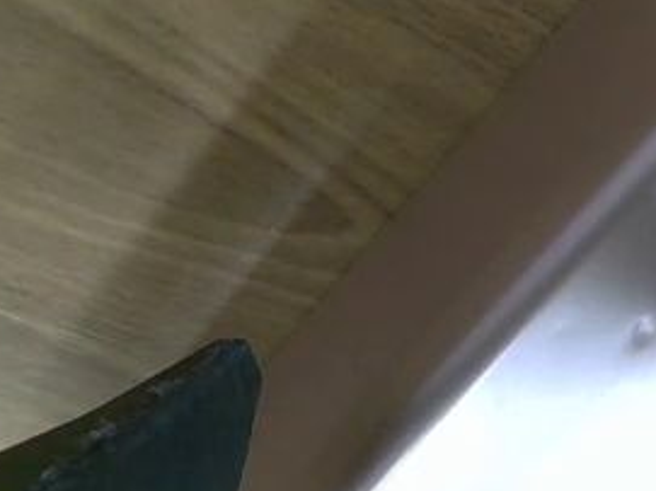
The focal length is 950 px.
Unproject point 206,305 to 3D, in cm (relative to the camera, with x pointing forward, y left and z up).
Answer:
(20.3, 2.4, -1.2)

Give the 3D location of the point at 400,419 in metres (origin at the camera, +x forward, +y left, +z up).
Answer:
(0.144, -0.011, -0.026)

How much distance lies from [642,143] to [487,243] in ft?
0.103

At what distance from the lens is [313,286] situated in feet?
0.671

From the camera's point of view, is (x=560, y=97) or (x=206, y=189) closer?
(x=560, y=97)

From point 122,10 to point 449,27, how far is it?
0.194 feet

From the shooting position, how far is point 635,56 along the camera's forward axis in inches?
5.65

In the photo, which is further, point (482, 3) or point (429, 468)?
point (482, 3)

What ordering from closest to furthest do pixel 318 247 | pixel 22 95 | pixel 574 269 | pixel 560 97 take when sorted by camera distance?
pixel 574 269
pixel 560 97
pixel 22 95
pixel 318 247

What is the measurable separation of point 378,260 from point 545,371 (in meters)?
0.059

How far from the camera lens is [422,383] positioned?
14.2cm

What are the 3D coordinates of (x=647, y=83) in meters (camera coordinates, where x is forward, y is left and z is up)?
(0.133, -0.047, 0.024)

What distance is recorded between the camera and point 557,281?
0.131m

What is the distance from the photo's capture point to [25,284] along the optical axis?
19.6cm

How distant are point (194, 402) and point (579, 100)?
0.076 metres

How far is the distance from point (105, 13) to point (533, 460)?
0.350 ft

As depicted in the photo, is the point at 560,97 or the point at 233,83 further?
the point at 233,83

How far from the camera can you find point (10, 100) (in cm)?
18.0

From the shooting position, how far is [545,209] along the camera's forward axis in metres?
0.137

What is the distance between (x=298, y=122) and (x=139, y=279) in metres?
0.045

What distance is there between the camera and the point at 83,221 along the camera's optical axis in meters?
0.192

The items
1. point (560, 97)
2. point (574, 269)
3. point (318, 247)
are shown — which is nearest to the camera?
point (574, 269)

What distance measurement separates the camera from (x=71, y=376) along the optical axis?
20.7cm
